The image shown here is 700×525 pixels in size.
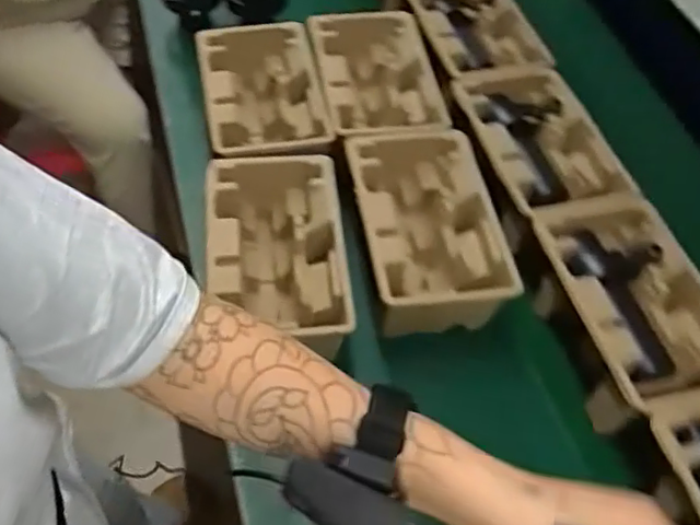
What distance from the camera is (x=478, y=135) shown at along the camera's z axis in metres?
0.80

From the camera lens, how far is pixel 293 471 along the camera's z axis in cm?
35.4

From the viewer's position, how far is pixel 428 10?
950 mm

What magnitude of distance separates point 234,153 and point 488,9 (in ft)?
1.47

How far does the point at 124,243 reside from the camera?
354 millimetres

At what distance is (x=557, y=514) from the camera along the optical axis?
0.36 meters

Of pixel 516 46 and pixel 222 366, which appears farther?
pixel 516 46

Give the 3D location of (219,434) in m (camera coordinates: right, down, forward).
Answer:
(-0.078, 0.100, 0.388)

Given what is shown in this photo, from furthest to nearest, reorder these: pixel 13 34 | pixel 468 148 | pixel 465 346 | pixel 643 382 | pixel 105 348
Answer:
pixel 13 34 > pixel 465 346 > pixel 468 148 > pixel 643 382 > pixel 105 348

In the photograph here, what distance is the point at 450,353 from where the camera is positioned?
0.87m

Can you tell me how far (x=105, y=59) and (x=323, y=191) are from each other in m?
0.69

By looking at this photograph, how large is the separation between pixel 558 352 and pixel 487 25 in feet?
1.52

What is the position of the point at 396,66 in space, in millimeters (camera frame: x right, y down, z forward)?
(60, -263, 871)

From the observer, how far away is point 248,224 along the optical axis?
2.596 ft

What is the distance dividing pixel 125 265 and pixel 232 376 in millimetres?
87

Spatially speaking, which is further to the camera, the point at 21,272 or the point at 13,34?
the point at 13,34

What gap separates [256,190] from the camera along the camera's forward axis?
2.498 feet

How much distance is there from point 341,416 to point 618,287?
50.0 centimetres

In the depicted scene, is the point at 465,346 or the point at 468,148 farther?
the point at 465,346

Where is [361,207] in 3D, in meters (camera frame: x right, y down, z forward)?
(0.011, -0.062, 0.735)

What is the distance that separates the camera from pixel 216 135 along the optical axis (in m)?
0.76

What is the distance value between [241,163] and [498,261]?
0.30 metres

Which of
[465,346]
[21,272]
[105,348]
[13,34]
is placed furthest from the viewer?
[13,34]
